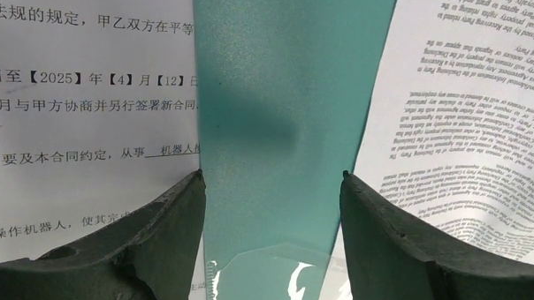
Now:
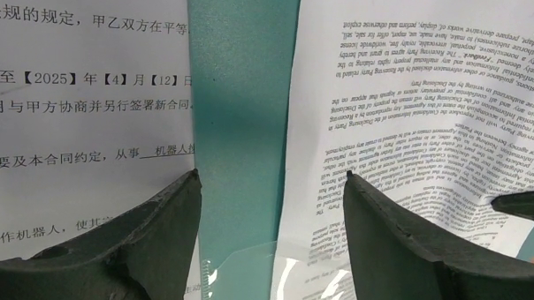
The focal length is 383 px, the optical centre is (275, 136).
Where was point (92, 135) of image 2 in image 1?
[97, 134]
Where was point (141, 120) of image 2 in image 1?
[146, 120]
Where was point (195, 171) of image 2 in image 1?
[200, 172]
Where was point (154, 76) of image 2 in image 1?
[160, 76]
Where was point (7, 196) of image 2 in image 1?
[14, 192]
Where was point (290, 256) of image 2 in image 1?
[300, 259]
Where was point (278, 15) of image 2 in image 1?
[287, 15]
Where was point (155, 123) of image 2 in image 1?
[160, 124]
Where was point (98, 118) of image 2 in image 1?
[104, 117]
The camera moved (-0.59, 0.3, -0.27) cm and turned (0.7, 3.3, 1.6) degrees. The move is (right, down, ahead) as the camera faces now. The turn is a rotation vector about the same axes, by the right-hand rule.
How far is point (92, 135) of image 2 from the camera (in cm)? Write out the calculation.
Same point in image 1: (97, 134)
Lens distortion: small
Corrected for the turn = (97, 134) rotated by (-0.7, -3.3, -1.6) degrees = (69, 144)
Shift in x = 69 - 92 = -23 px
Pixels from centre = 69 - 275 = -206 px
Depth = (focal length * move right - pixels from centre * move ahead) / shift = (383 * (-0.59) - (-206) * (-0.27)) / (-23) = (-225.97 - 55.62) / (-23) = -281.59 / (-23) = 12.2 cm
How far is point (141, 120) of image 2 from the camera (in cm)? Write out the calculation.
Same point in image 1: (146, 120)
Lens distortion: small
Corrected for the turn = (146, 120) rotated by (-0.7, -3.3, -1.6) degrees = (121, 128)
Shift in x = 121 - 141 = -20 px
Pixels from centre = 121 - 275 = -154 px
Depth = (focal length * move right - pixels from centre * move ahead) / shift = (383 * (-0.59) - (-154) * (-0.27)) / (-20) = (-225.97 - 41.58) / (-20) = -267.55 / (-20) = 13.4 cm
